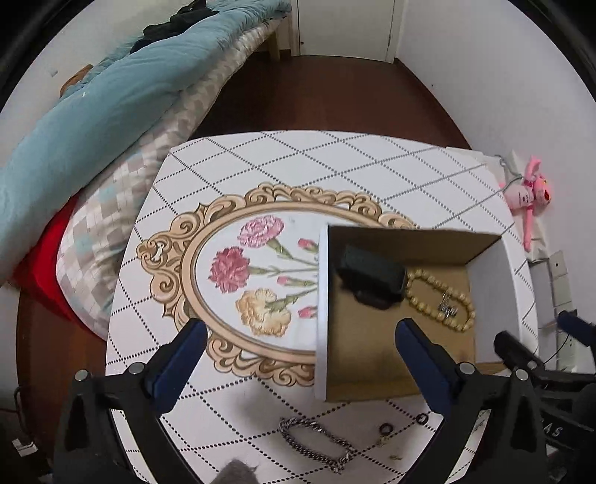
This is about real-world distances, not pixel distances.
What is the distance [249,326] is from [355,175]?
0.701 ft

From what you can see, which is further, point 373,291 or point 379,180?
point 379,180

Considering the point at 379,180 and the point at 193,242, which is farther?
the point at 379,180

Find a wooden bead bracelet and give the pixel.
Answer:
(443, 302)

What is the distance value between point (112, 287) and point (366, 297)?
33.7cm

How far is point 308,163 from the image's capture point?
0.280 metres

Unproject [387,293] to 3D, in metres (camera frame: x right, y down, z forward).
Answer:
(0.073, 0.034, 0.178)

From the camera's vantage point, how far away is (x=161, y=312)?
207mm

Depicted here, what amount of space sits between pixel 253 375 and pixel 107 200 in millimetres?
328

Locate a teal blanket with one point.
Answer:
[93,112]

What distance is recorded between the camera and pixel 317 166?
27.7 centimetres

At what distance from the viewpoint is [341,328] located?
196 mm

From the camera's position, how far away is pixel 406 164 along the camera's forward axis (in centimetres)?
27.9

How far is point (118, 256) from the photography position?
0.878 feet

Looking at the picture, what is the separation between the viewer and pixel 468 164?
0.931 ft

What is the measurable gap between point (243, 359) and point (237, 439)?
0.278 ft

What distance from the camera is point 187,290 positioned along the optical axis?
0.216 metres

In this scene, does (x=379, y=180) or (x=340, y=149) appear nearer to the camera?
(x=379, y=180)

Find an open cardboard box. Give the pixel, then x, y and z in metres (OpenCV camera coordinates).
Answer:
[488,283], at (0.190, 0.031, 0.171)

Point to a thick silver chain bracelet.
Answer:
(317,443)

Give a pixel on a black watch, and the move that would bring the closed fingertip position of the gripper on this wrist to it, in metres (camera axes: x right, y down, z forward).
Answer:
[373,276], offset (0.054, -0.018, 0.031)

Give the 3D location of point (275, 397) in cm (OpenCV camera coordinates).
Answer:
(-2.2, 12.9, 17.4)
